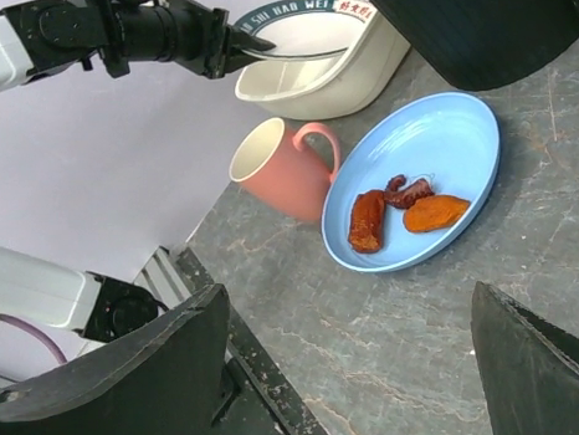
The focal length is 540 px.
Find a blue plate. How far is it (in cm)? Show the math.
Pixel: (435, 139)
Opposite edges: (336, 260), (488, 108)
Size in pixels = √((488 − 336)² + (260 − 108)²) = 215 px
Physical size ≈ 19.6 cm
Distance from the camera = focal length × physical size / size in pixels = 540 × 19.6 / 215 = 49.2 cm
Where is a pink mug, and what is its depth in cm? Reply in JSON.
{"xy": [277, 168], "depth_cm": 53.9}
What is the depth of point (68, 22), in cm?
48.4
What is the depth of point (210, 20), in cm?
59.2
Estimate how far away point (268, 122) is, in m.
0.57
